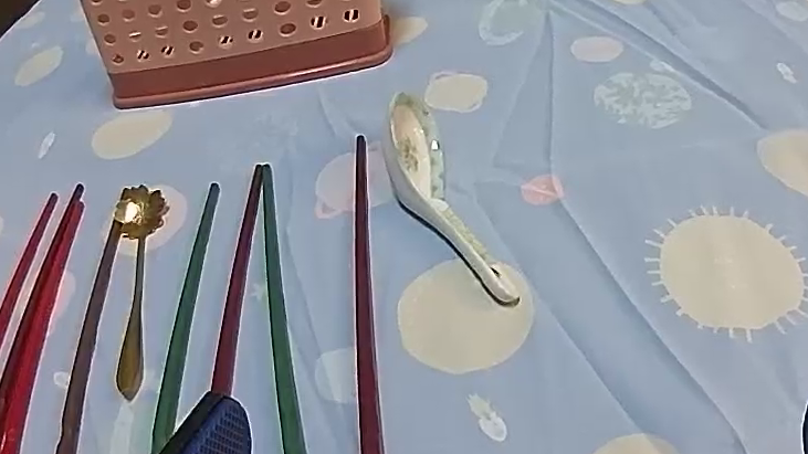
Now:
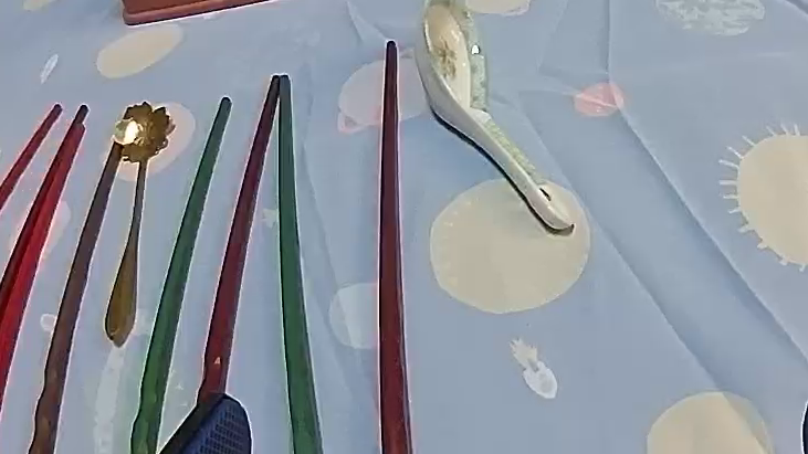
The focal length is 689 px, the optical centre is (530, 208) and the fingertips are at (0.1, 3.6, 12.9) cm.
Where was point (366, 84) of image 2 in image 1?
[339, 173]
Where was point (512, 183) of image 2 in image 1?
[467, 263]
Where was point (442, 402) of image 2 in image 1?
[413, 447]
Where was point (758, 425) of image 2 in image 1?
out of view
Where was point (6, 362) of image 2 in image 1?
[22, 413]
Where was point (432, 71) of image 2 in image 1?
[397, 164]
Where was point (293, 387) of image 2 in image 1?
[285, 431]
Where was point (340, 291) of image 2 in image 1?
[323, 355]
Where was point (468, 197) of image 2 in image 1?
[429, 275]
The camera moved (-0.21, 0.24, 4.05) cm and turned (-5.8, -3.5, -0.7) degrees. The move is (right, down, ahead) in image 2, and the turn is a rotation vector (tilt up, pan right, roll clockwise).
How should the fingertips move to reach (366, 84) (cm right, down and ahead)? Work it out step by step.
Same point in image 1: (339, 173)
Lens distortion: too large to triangulate
Estimated depth ~ 27.8 cm
Right of the camera ~ -6.8 cm
Down from the camera ~ -5.2 cm
Offset = (right, down, depth) - fingertips = (-6.8, -5.2, 27.8) - (0.1, 3.6, 12.9) = (-6.9, -8.8, 14.9) cm
Would closing now pinch that exact spot? no
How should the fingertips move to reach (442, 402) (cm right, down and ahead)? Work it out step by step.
Same point in image 1: (413, 447)
Lens distortion: too large to triangulate
Estimated depth ~ 18.4 cm
Right of the camera ~ -2.4 cm
Down from the camera ~ 5.4 cm
Offset = (right, down, depth) - fingertips = (-2.4, 5.4, 18.4) - (0.1, 3.6, 12.9) = (-2.5, 1.8, 5.5) cm
Would closing now pinch that exact spot? no
